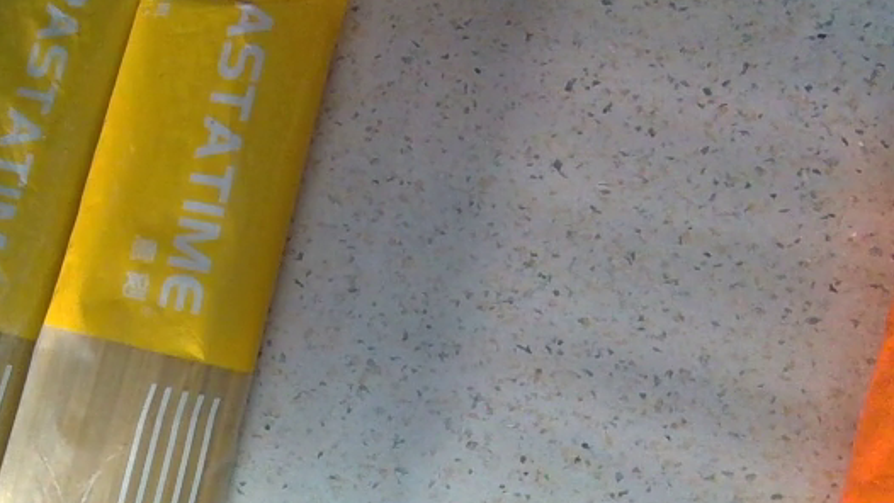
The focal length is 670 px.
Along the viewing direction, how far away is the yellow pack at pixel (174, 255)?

~23.0cm

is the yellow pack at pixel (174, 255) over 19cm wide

no

